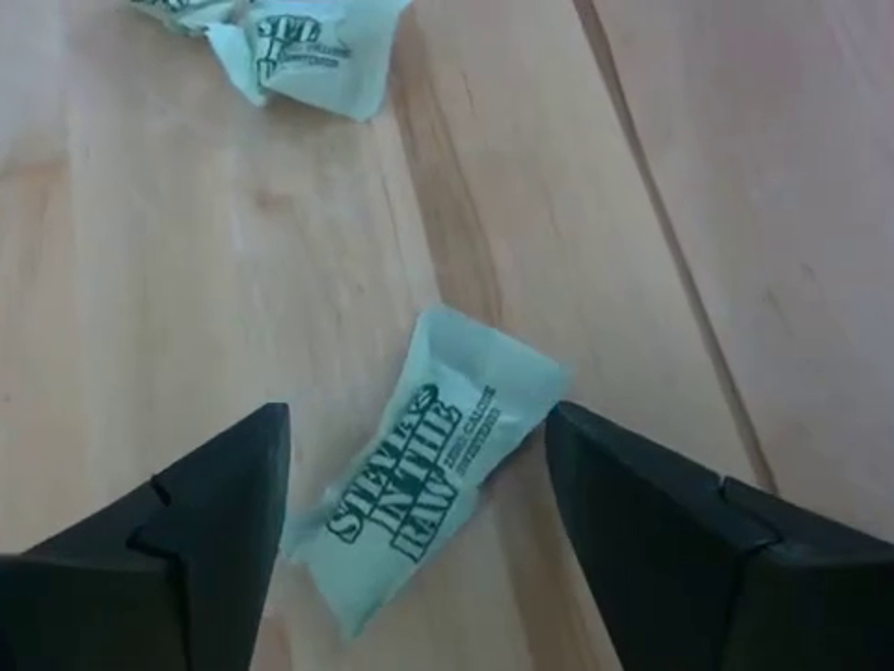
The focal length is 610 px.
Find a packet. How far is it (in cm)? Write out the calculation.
Position in the image: (479, 388)
Edge pixels: (317, 582), (507, 336)
Span in pixels = √((507 - 317)² + (582 - 336)²) = 311 px
Physical span ≈ 5.6 cm
Distance from the camera = focal length · physical span / span in pixels = 610 · 5.6 / 311 = 11.0 cm
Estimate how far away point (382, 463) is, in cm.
11.1
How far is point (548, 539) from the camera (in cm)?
10.5
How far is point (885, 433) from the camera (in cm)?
9.4
